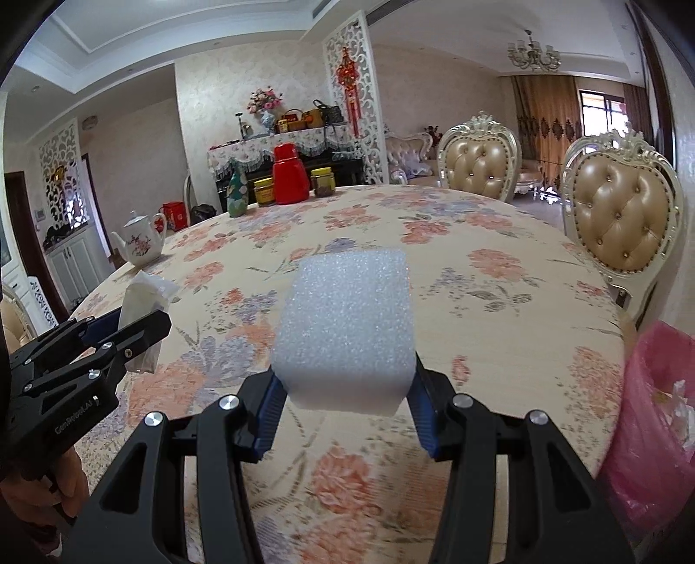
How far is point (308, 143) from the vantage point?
8.301 feet

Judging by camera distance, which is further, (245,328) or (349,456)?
(245,328)

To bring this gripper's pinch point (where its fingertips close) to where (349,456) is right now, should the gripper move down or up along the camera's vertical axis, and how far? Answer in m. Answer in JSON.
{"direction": "down", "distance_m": 0.085}

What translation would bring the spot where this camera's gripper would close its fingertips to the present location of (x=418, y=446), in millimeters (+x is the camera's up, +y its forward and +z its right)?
(-78, 32, 49)

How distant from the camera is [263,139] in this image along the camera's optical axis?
2.324 m

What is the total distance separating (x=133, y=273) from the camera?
0.609m

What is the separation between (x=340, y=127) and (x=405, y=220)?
100.41 inches

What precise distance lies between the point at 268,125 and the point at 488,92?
4.295 metres

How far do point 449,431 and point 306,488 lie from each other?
0.441ft

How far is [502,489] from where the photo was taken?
0.100 m

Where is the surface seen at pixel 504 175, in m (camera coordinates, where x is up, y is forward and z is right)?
(0.522, 1.033, 0.748)

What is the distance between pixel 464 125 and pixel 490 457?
159.8cm

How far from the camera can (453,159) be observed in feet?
4.190

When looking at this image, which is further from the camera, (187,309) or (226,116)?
(226,116)

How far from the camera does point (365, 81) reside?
207.7cm

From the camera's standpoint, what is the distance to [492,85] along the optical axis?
358.8cm

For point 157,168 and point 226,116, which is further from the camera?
point 157,168

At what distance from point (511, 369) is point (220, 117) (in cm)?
318.1

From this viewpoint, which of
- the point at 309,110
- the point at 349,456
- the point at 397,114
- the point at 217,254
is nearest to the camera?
the point at 349,456

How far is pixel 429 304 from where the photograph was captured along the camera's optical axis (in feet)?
1.020

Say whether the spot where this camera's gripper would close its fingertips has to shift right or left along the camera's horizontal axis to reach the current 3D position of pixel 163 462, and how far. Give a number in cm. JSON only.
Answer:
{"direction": "left", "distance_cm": 5.1}

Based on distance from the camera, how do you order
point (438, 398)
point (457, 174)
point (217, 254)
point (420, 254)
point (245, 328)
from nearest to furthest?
1. point (438, 398)
2. point (245, 328)
3. point (420, 254)
4. point (217, 254)
5. point (457, 174)

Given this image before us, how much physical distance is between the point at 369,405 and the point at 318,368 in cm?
2.8

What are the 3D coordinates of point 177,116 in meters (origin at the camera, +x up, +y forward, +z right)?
(2.313, 2.569, -2.327)

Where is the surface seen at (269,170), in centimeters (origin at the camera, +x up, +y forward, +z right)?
(115.7, 244.4, -78.6)

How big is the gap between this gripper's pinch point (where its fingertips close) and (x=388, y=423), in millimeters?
93

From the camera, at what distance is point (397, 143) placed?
124.61 inches
